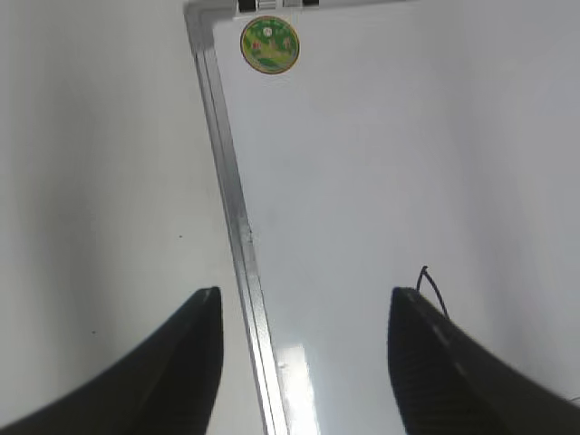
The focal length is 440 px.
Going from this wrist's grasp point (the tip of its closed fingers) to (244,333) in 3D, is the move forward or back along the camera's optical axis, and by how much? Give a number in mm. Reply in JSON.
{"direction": "forward", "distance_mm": 267}

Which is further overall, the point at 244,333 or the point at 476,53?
the point at 476,53

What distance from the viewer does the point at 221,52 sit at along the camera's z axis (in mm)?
405

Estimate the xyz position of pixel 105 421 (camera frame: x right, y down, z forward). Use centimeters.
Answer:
(-2.6, 3.1, 6.4)

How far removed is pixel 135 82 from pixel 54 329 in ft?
0.711

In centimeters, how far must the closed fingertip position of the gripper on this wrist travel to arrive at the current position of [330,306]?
28.6

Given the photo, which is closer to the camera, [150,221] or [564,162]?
[150,221]

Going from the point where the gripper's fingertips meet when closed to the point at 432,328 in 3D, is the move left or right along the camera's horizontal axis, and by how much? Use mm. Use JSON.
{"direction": "right", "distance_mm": 27}

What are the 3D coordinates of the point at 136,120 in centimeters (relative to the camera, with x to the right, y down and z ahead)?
(-13.4, -7.1, 39.0)

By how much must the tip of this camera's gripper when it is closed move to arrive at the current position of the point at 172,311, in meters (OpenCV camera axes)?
(-0.102, 0.057, 0.259)

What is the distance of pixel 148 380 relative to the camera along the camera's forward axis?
0.253 ft

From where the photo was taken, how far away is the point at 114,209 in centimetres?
37.9

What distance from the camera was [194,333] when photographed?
94 millimetres

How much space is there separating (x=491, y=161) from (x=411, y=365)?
38.9 centimetres

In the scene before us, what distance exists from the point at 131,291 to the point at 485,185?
1.119ft

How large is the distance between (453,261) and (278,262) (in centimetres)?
16.7

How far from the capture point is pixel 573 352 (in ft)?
1.425

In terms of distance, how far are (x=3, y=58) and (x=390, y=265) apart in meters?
0.379

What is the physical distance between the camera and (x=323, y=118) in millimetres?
416

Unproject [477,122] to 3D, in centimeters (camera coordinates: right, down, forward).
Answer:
(18.5, -7.9, 44.3)

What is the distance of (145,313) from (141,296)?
0.014 meters

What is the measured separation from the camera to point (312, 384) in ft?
1.271

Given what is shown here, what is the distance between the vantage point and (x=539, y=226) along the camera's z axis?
443 mm

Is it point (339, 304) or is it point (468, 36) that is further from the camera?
point (468, 36)

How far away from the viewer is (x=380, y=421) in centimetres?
39.4
